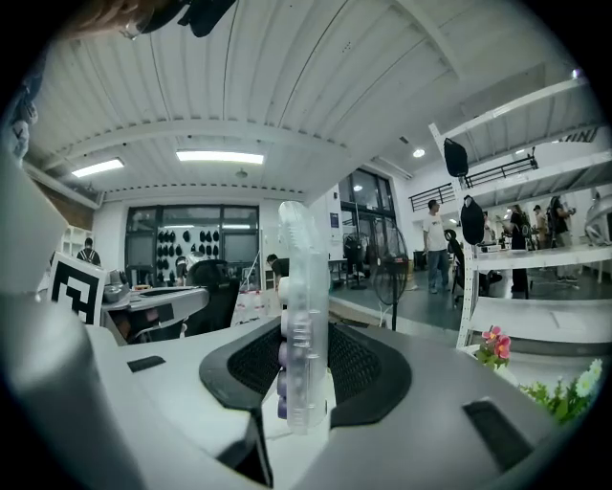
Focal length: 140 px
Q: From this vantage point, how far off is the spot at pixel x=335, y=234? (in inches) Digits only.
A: 162.1
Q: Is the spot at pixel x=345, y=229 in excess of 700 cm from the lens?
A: no
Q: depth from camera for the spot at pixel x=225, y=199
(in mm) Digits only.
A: 3032
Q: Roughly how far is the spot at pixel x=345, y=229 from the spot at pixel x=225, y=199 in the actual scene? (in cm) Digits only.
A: 359.4
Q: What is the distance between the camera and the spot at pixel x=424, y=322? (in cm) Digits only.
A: 127.4
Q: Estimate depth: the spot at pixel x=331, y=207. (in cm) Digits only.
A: 419.4
